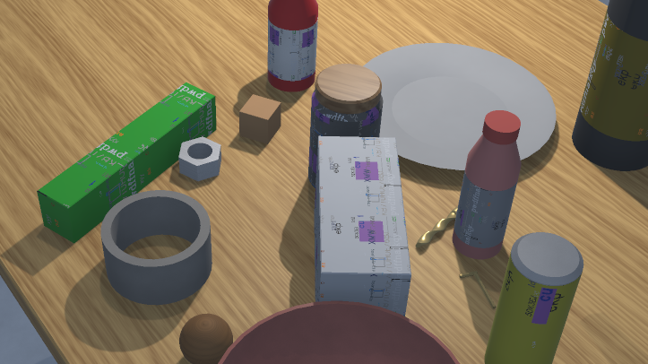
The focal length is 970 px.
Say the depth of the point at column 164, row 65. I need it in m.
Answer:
Roughly 1.086 m.
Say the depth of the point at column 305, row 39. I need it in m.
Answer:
Roughly 1.018 m.
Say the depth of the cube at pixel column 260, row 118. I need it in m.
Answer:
Roughly 0.975 m.
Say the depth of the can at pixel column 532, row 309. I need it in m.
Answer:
Roughly 0.712 m.
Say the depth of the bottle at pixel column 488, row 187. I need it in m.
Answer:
Roughly 0.827 m.
